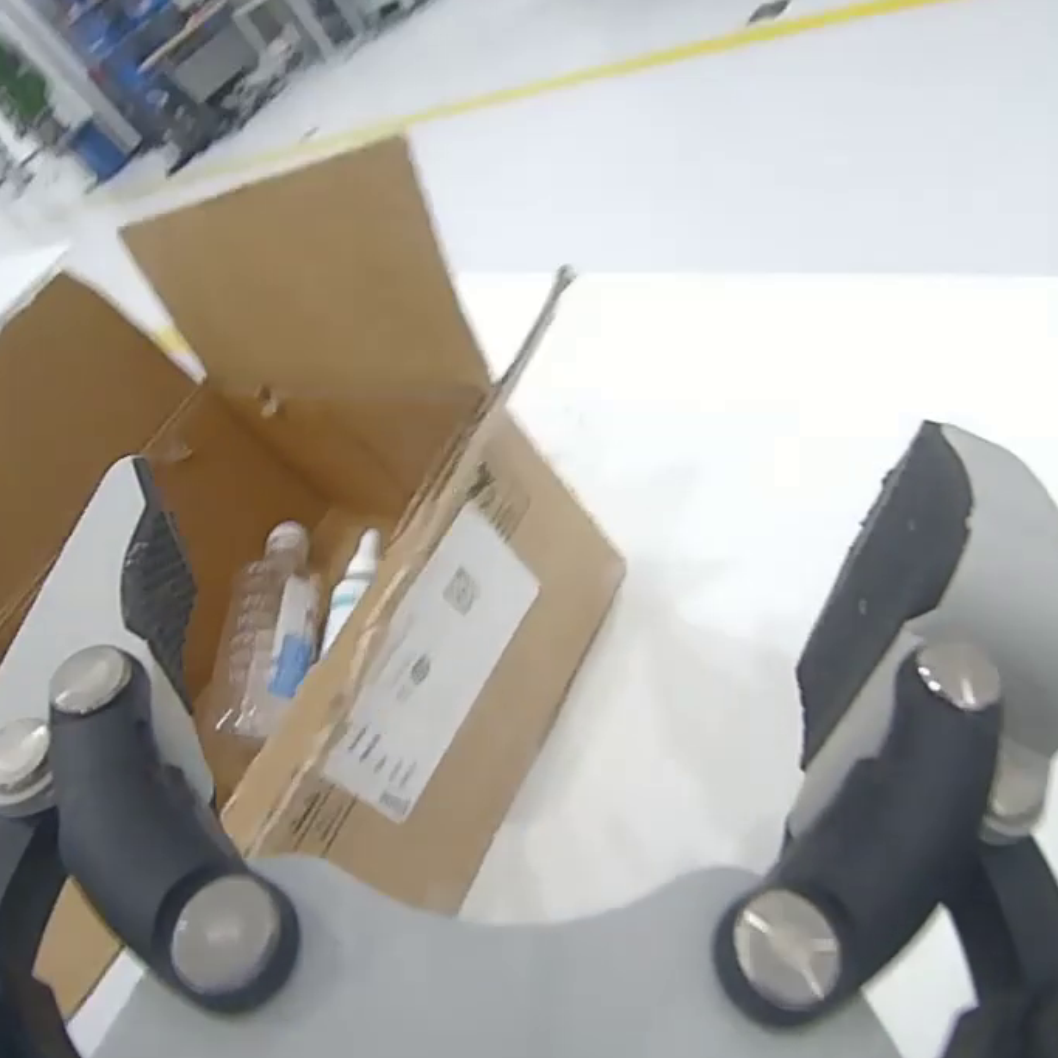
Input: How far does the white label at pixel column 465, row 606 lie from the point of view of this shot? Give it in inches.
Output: 13.7 in
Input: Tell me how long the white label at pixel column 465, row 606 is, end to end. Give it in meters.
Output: 0.128 m
